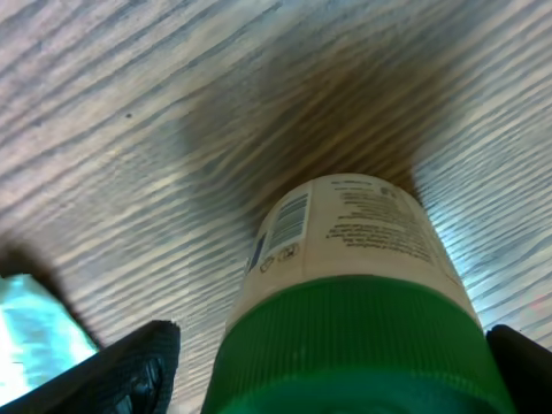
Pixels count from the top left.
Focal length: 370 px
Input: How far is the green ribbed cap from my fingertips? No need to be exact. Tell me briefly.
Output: From the fingertips, the distance to the green ribbed cap comes to 3 cm.
